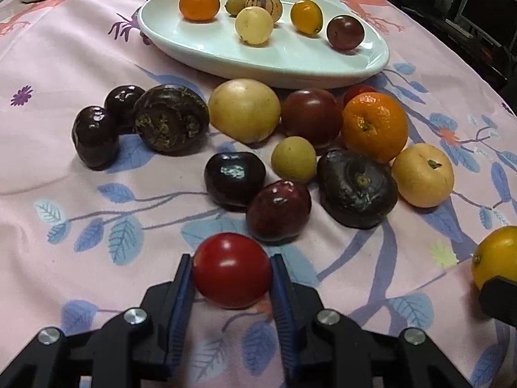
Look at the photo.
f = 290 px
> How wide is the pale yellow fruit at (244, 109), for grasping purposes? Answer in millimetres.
44
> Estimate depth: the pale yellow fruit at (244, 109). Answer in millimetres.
166
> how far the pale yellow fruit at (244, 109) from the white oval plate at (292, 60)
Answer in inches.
4.7
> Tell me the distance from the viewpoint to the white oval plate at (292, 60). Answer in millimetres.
247
